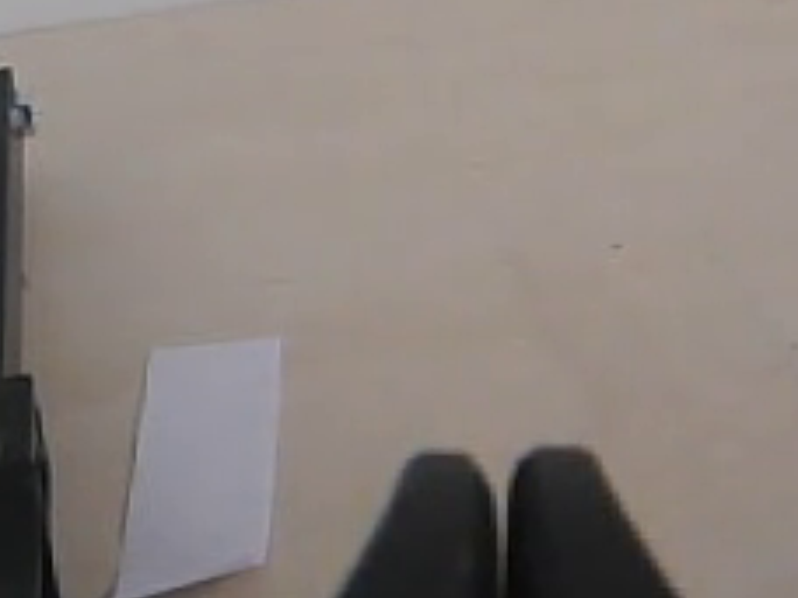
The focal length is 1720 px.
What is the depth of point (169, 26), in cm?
67.6
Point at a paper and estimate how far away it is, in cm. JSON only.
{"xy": [204, 484], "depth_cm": 43.8}
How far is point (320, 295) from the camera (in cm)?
50.8
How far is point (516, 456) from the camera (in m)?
0.439
